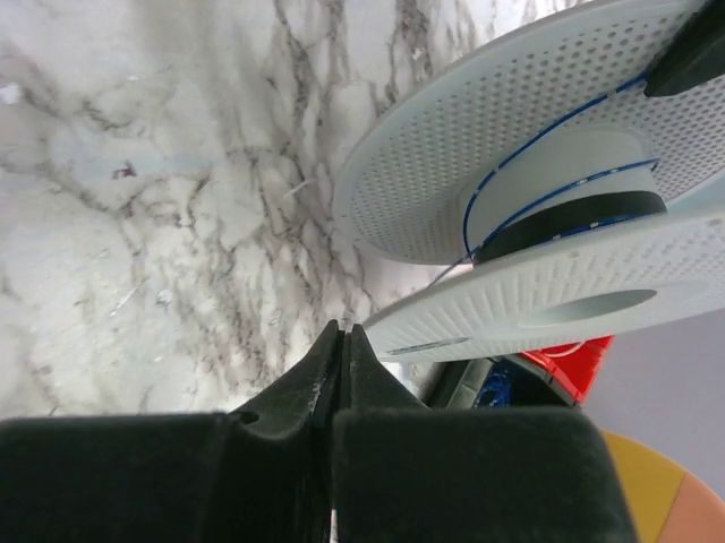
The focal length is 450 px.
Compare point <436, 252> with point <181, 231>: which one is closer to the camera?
point <181, 231>
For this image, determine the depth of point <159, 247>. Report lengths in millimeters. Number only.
211
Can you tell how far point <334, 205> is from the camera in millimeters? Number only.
195
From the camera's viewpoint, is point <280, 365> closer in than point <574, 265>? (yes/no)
no
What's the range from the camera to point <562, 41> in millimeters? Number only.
124
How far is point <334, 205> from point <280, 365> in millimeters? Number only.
128
